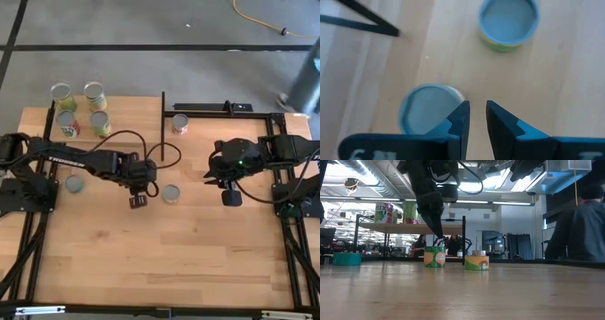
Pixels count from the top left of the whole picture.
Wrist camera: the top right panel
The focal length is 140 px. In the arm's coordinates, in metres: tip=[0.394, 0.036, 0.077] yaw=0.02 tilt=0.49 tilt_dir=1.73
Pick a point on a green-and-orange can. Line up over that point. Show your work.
Green-and-orange can: pixel (501, 45)
Where the gripper would land: (476, 104)
Offset right in the image: about 0.030 m
Offset up in the image: about 0.068 m
Image right, in the arm's axes = (cos(yaw), sin(yaw)) = (cos(0.02), sin(0.02)) = (1.000, 0.020)
Image up, in the arm's axes = (-sin(yaw), cos(yaw)) = (-0.020, 1.000)
Move = offset right * image right + offset up * image up = 0.030 * (1.000, 0.020) + 0.068 * (-0.020, 1.000) = (0.029, 0.069) m
New position = tip + move = (0.394, 0.036) + (0.029, 0.069) = (0.423, 0.105) m
Distance to move = sqrt(0.029^2 + 0.069^2) = 0.075 m
Lined up before the move (within 0.02 m)? 0.075 >= 0.02, so no
